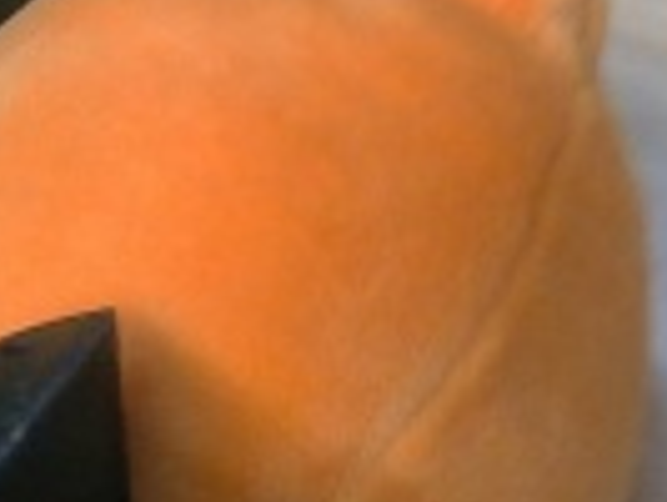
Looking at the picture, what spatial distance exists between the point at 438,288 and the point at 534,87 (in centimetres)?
3.1

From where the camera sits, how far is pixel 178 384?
0.09 meters

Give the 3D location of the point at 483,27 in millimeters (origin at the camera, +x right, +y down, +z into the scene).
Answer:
(17, -24, 120)

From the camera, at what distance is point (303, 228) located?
0.317ft

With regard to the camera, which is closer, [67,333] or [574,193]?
[67,333]

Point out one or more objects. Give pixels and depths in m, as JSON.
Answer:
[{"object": "plush", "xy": [278, 358], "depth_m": 0.094}]

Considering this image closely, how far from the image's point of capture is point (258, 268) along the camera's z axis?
9.6 centimetres

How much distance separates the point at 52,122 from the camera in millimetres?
107

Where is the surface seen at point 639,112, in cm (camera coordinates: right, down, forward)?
(6.1, -2.7, 21.6)

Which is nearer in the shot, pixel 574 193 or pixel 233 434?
pixel 233 434

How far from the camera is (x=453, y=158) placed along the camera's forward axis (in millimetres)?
104

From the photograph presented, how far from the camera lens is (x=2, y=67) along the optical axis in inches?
4.84

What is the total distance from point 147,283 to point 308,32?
3.2cm

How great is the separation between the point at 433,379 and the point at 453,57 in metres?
0.04

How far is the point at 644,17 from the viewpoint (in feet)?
0.74

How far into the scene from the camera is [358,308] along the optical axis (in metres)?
0.10

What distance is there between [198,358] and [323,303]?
0.039ft
